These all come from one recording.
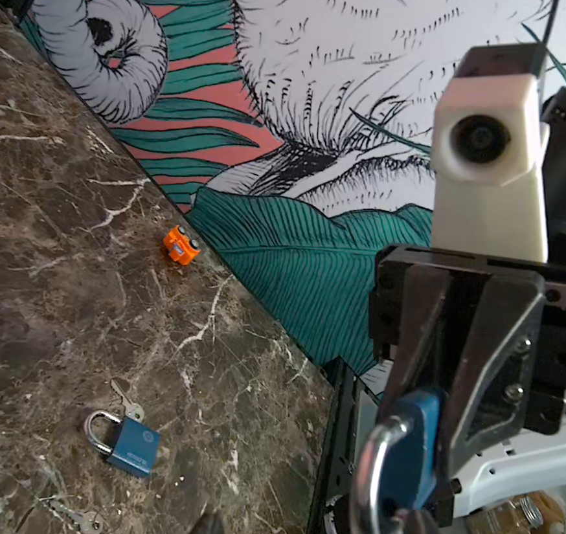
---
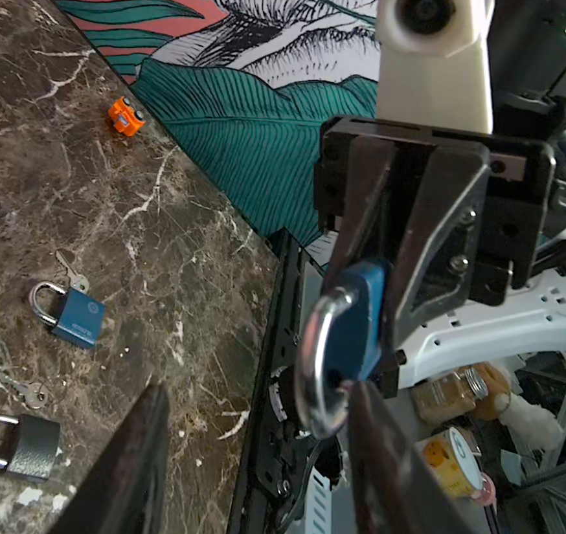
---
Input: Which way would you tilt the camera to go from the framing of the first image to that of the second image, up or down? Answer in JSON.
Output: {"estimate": "down"}
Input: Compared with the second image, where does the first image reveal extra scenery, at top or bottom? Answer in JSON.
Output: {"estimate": "top"}
